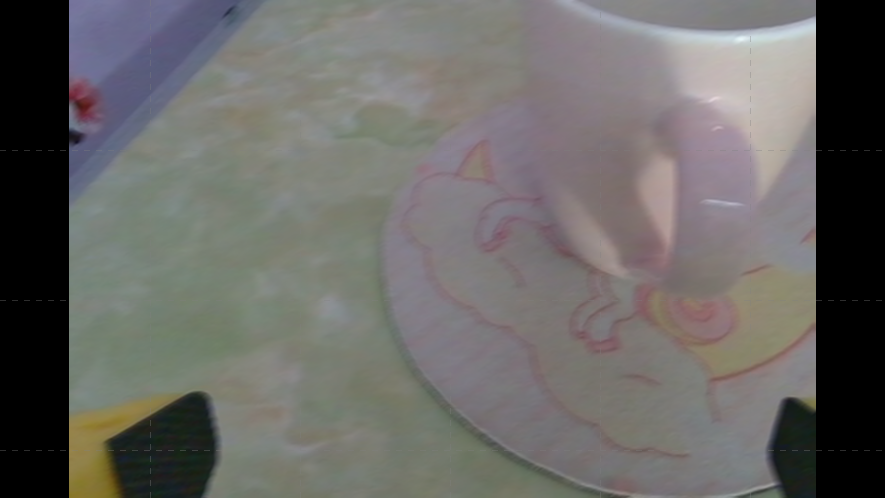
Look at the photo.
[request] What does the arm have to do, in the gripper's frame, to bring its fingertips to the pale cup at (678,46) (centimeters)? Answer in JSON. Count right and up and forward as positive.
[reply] {"right_cm": 3.5, "up_cm": 4.6, "forward_cm": 4.4}
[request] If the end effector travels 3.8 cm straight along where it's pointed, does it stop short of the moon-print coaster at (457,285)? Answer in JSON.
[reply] {"result": true}
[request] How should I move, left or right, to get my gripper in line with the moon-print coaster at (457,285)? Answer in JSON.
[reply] {"result": "left"}
